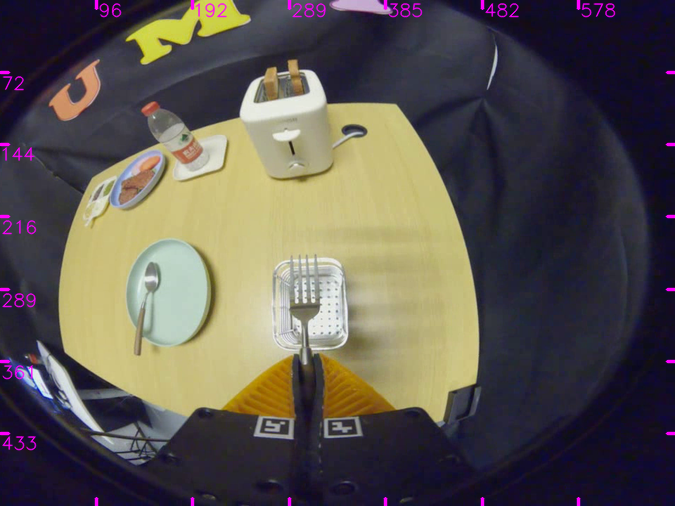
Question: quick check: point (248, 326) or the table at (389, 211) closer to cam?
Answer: point (248, 326)

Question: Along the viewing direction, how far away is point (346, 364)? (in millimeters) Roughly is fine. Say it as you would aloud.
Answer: two hundred seventy-two millimetres

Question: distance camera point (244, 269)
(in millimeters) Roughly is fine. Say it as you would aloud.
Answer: three hundred twenty-six millimetres

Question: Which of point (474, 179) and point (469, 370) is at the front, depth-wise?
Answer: point (469, 370)

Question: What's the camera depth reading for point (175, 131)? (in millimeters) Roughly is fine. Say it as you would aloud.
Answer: two hundred seventy-five millimetres

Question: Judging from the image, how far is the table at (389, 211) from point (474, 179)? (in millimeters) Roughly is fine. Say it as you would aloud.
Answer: five hundred twenty-seven millimetres

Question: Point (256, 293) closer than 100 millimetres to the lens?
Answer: no

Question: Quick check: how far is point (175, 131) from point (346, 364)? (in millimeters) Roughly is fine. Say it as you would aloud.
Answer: five hundred thirty-four millimetres

